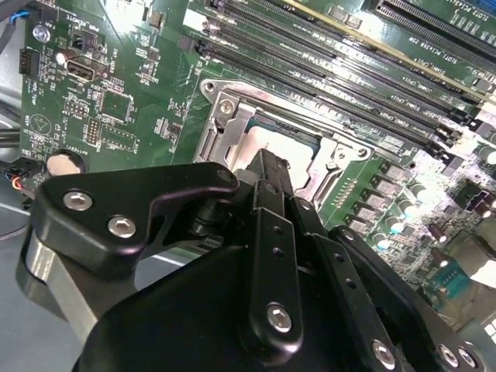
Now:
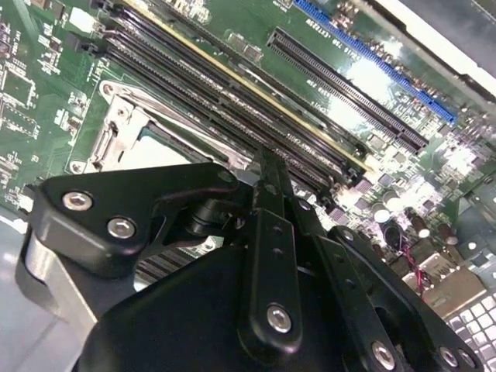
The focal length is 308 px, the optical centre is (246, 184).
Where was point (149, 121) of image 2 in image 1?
[256, 110]
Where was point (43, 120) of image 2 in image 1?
[143, 132]
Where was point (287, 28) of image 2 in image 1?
out of view
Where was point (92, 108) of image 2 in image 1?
[193, 110]
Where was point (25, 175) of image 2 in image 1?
hidden
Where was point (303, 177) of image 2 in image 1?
[410, 134]
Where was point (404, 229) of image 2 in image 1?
out of view
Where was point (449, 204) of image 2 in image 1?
out of view
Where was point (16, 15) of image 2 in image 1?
[112, 34]
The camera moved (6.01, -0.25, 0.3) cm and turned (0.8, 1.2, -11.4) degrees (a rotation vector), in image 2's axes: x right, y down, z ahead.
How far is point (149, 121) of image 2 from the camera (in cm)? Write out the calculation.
Same point in image 1: (256, 110)
Lens distortion: small
With the camera's turn undone = (256, 110) rotated by (-0.8, -1.2, 11.4) degrees = (264, 117)
Disparity in x = 264 - 149 = 115 px
Pixels from centre = 264 - 246 = 18 px
Depth = (focal length × move right - pixels from centre × move ahead) / disparity = (308 × 6.01 - 18 × 0.3) / 115 = (1851.08 - 5.4) / 115 = 1845.68 / 115 = 16.0 cm
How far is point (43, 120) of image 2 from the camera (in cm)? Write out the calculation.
Same point in image 1: (143, 132)
Lens distortion: small
With the camera's turn undone = (143, 132) rotated by (-0.8, -1.2, 11.4) degrees = (148, 116)
Disparity in x = 148 - 43 = 105 px
Pixels from centre = 148 - 246 = -98 px
Depth = (focal length × move right - pixels from centre × move ahead) / disparity = (308 × 6.01 - (-98) × 0.3) / 105 = (1851.08 - (-29.4)) / 105 = 1880.48 / 105 = 17.9 cm
